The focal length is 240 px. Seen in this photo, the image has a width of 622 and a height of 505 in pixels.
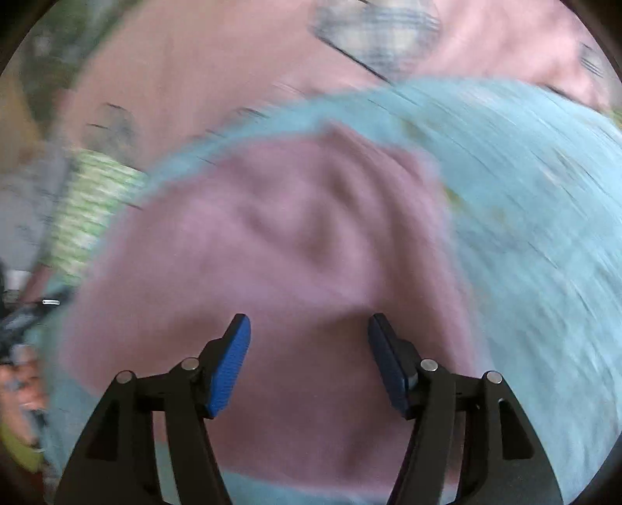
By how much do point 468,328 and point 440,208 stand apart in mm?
97

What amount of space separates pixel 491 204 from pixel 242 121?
0.40 meters

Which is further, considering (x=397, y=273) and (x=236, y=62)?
(x=236, y=62)

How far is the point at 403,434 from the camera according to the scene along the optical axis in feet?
0.27

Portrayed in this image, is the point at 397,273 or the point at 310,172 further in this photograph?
the point at 310,172

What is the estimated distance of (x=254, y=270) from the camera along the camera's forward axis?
0.16 metres

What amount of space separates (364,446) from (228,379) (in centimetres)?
7.2

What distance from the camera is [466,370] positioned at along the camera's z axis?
0.287ft

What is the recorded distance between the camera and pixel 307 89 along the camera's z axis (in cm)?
32.8

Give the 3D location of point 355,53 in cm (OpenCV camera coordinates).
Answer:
(7.4, -32.0, 27.2)

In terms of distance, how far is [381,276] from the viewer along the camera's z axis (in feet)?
0.44

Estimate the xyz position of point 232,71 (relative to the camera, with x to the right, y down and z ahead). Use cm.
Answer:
(-12.6, -30.5, 29.3)

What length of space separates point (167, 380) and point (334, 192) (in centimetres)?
16.2

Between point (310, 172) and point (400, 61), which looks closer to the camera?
point (310, 172)

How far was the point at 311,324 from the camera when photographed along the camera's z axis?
0.13 metres

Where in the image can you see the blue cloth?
[524,214]

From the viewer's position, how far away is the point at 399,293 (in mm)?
125

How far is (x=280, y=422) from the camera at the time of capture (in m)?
0.10
